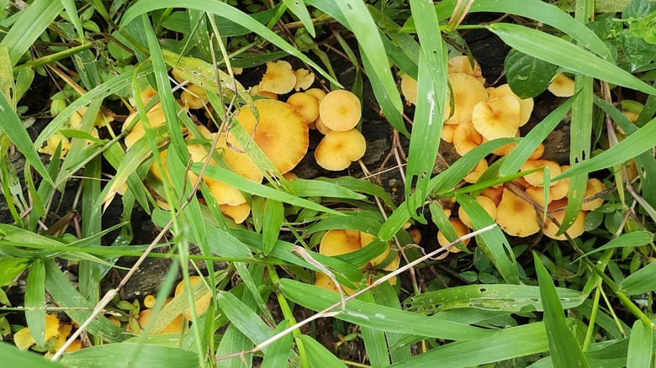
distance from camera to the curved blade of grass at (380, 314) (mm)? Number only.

293

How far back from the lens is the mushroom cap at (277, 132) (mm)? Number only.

367

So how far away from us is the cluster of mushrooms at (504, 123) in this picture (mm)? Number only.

360

